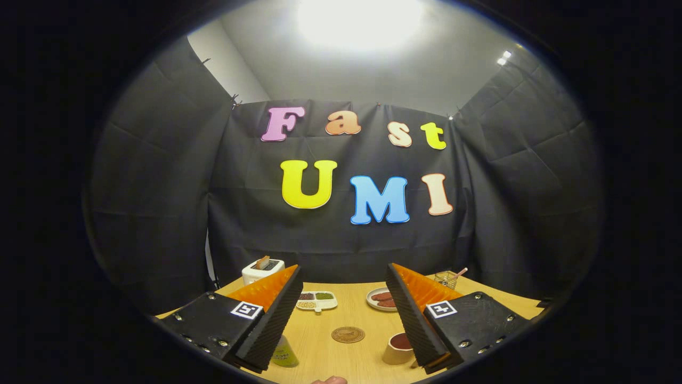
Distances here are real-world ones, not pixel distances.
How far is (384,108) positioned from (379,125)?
0.203 metres

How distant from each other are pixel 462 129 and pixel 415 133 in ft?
1.318

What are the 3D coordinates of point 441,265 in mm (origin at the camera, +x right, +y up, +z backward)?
(561, -449, -852)

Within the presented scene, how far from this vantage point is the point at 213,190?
0.792 m

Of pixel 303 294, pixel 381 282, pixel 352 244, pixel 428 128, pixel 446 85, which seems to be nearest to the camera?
pixel 303 294

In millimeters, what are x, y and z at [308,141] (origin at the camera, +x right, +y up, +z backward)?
(-216, 374, -930)

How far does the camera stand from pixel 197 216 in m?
0.678

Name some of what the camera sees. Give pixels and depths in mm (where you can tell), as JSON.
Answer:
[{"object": "cup", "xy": [398, 349]}, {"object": "white toaster", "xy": [256, 274], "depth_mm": 467}, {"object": "bottle", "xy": [284, 354]}, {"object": "white divided dish", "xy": [316, 301], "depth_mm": 539}, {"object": "small wire basket", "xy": [446, 277]}, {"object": "plate", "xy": [379, 301], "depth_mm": 521}]

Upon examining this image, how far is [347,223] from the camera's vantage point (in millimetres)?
858

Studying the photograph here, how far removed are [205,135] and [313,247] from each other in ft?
3.180

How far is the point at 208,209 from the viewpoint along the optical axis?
0.766 m

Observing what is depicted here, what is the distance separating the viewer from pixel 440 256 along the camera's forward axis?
33.87 inches

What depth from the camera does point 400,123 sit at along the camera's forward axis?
103.2 cm

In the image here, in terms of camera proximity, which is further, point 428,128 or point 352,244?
point 428,128

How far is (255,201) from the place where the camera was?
824mm

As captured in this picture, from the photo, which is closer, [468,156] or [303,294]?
[303,294]

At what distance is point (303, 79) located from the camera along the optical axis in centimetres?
144.1

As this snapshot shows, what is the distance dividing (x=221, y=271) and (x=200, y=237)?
26.0 cm
